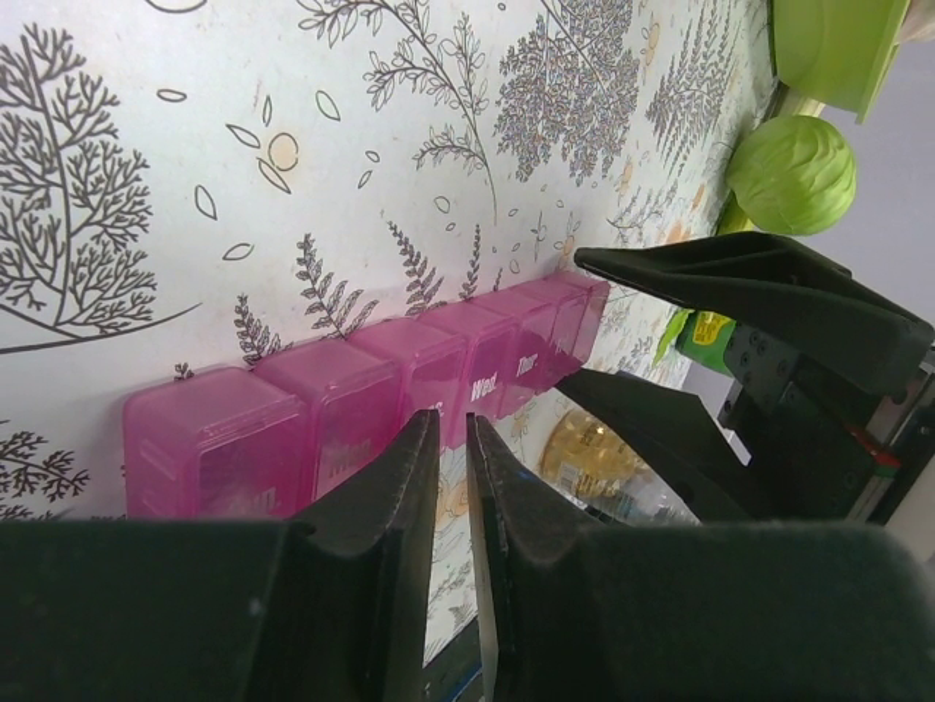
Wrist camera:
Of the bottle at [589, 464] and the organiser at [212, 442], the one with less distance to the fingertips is the organiser.
